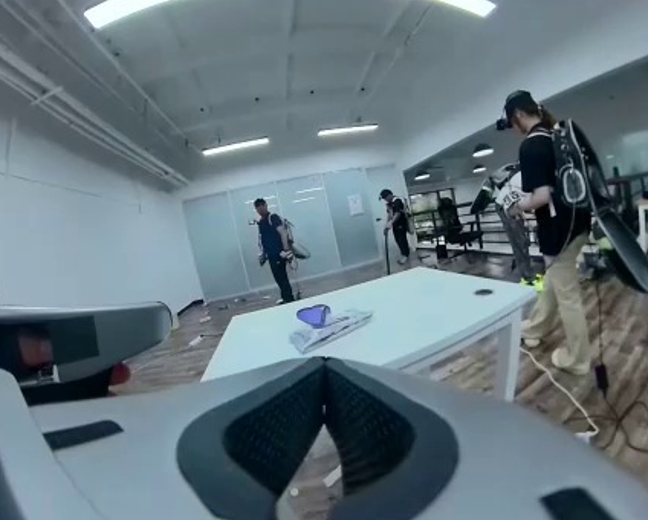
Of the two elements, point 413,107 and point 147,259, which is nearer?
point 147,259

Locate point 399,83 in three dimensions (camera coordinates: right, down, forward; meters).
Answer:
(1.469, -3.404, 3.651)

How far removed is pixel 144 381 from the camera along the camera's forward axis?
1773mm

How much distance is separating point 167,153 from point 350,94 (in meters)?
3.992

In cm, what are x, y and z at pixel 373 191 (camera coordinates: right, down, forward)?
(120.3, -164.2, 536.6)

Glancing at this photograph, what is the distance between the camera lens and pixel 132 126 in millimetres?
2834

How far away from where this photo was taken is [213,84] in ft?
9.635

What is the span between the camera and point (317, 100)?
388.6 cm

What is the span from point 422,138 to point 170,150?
541.2cm

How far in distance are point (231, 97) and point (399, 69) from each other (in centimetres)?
304.1

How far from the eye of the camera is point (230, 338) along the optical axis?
0.688 m

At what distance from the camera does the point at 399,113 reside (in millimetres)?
4687

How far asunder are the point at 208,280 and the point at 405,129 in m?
5.704

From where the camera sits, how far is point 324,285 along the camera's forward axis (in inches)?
171.70

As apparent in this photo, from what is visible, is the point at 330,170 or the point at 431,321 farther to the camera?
the point at 330,170

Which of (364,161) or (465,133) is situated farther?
(364,161)

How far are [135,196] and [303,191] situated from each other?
3378mm

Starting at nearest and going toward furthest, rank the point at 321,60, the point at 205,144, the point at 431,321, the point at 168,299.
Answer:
1. the point at 431,321
2. the point at 321,60
3. the point at 168,299
4. the point at 205,144

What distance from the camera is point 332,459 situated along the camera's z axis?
91.8cm

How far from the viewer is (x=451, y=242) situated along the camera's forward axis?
366.7cm

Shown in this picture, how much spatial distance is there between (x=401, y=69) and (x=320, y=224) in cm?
354.0

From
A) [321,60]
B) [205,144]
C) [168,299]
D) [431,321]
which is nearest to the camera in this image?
[431,321]

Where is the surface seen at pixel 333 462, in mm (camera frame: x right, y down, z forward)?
(45, 962, 906)
